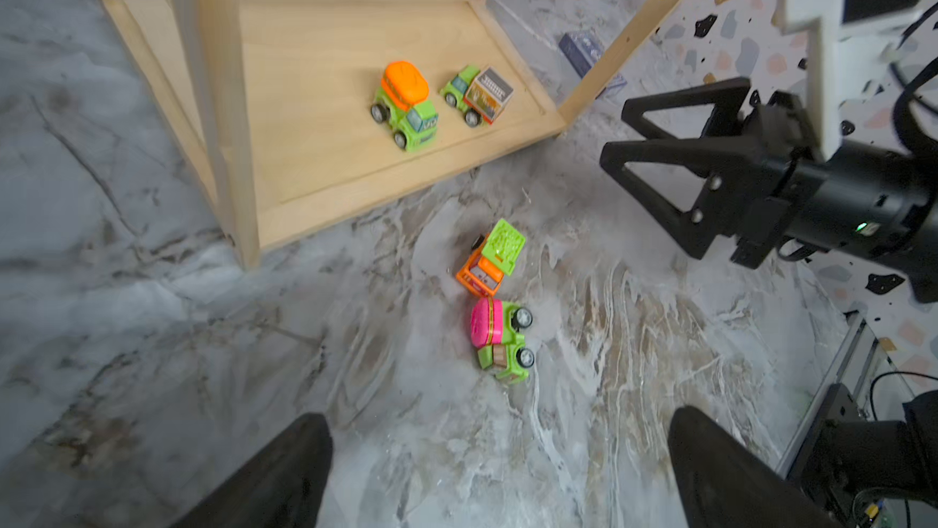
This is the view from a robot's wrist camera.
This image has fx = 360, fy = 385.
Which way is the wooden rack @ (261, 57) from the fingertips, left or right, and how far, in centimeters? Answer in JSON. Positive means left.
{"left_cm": 15.5}

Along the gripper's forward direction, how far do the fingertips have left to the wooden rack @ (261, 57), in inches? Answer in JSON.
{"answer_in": 7.6}

